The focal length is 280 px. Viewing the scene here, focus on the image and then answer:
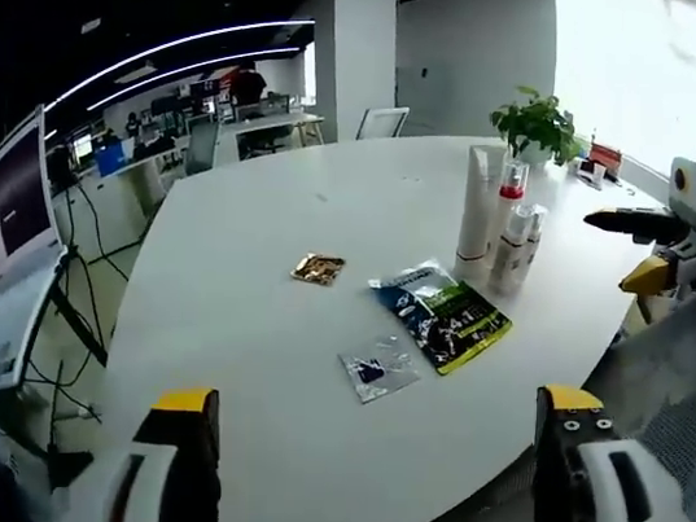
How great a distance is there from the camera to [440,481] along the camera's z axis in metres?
0.16

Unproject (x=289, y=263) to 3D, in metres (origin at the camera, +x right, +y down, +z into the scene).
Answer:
(-0.091, 0.004, 0.419)

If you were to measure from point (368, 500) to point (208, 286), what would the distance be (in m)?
0.36

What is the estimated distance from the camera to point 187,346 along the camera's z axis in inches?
11.39

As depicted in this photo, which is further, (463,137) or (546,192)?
(463,137)

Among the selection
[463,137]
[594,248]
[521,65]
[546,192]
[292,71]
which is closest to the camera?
[594,248]

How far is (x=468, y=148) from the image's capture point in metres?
1.08

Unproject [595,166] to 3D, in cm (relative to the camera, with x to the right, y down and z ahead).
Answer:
(120.5, -48.9, 87.3)

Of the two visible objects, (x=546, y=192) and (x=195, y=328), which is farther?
(x=546, y=192)

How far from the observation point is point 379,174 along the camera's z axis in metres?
0.75

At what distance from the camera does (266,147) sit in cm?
329.9

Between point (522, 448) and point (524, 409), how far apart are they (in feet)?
0.14

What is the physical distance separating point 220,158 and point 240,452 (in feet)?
7.55

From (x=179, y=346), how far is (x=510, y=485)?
0.39 meters

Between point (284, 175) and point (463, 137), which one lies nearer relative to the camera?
point (284, 175)

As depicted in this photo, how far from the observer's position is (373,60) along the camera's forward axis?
2382 millimetres

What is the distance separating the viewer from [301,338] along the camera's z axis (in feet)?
0.98

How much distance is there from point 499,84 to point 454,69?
2.087 feet

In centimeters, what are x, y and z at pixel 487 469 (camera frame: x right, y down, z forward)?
(11.5, 17.8, 15.9)

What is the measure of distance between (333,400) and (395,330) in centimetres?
10.8

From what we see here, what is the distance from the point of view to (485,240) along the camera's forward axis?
1.085 feet

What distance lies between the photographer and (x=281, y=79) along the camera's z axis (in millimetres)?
5391

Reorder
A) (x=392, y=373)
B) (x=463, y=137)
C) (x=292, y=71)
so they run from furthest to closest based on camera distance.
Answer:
(x=292, y=71) → (x=463, y=137) → (x=392, y=373)
